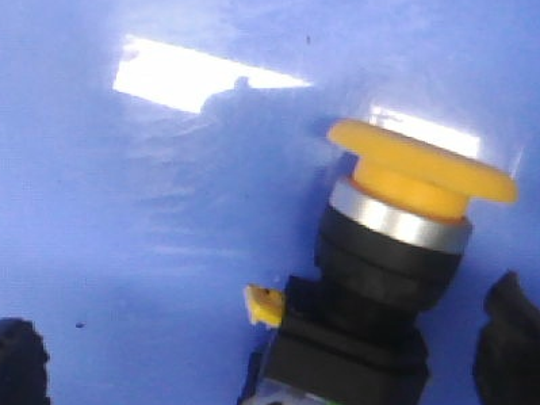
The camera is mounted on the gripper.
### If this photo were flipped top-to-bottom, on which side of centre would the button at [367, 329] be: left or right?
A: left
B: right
B

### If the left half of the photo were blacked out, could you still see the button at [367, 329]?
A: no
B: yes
B

